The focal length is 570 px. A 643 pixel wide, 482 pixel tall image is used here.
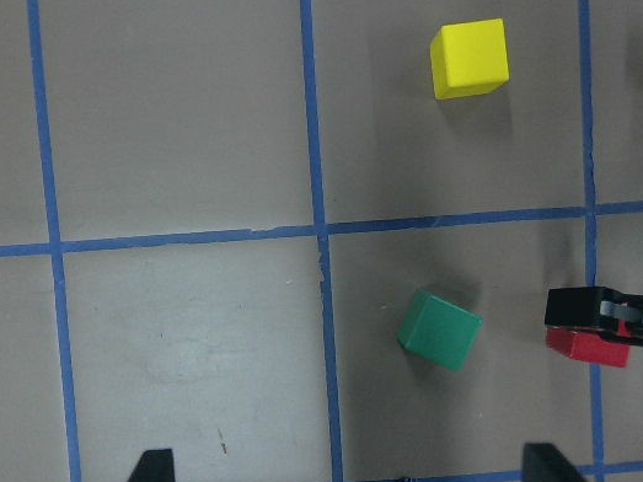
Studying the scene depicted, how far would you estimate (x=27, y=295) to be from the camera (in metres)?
0.503

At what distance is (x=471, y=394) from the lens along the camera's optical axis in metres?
0.520

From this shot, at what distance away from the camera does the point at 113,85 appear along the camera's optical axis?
49.9 centimetres

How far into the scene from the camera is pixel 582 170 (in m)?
0.517

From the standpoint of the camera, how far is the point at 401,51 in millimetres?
507

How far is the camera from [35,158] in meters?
0.499

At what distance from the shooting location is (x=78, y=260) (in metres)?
0.504

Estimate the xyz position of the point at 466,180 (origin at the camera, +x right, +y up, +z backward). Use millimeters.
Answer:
(129, 54, -513)

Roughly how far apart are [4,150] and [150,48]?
15.9 centimetres

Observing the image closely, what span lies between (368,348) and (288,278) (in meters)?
0.096

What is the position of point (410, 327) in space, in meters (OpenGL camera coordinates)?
(0.074, -0.073, -0.480)

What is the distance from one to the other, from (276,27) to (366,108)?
0.107 meters

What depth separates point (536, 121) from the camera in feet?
1.685

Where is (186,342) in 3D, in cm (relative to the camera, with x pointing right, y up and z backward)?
(-12.2, -9.2, -51.0)

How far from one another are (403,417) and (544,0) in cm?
39.0

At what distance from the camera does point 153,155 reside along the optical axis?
1.650 feet

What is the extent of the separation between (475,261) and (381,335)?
107 millimetres

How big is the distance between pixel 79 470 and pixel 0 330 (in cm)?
14.7
